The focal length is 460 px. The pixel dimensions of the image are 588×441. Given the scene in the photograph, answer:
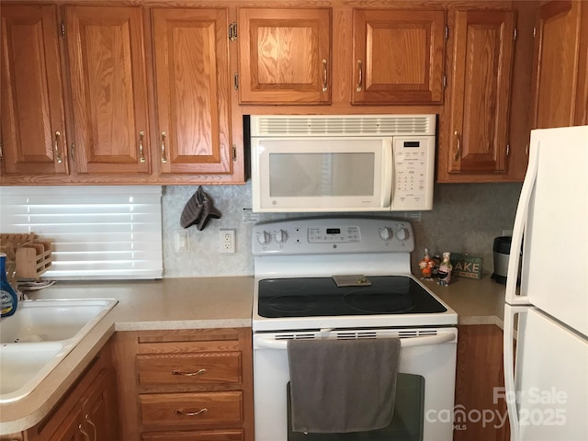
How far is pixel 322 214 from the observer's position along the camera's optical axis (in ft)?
7.41

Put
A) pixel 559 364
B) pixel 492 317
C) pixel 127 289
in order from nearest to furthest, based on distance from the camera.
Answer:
1. pixel 559 364
2. pixel 492 317
3. pixel 127 289

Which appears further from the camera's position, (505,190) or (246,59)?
(505,190)

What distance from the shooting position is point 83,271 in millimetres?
2191

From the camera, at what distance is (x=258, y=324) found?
168cm

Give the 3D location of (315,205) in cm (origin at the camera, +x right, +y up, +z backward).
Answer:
(9, 6, -189)

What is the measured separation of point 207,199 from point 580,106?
1.54 meters

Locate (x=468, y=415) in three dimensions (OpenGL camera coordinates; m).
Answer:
(0.69, -0.78, -1.81)

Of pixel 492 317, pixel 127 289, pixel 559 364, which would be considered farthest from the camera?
pixel 127 289

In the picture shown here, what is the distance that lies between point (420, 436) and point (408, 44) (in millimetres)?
1568

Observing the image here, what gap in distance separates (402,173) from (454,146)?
0.25 metres

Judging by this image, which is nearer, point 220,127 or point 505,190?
point 220,127

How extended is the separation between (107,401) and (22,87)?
1.26 metres

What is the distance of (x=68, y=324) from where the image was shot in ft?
6.07

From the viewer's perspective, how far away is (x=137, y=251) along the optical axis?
2.21m

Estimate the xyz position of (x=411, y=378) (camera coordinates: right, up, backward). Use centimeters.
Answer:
(45, -61, -176)

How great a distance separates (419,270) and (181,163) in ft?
4.21

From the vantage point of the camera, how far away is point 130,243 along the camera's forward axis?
86.7 inches

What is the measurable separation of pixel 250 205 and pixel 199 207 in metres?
0.25

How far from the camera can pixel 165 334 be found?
1.72m

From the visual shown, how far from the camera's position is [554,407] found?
121 cm

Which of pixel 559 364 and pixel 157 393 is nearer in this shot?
pixel 559 364

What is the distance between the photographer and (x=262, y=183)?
1858 mm
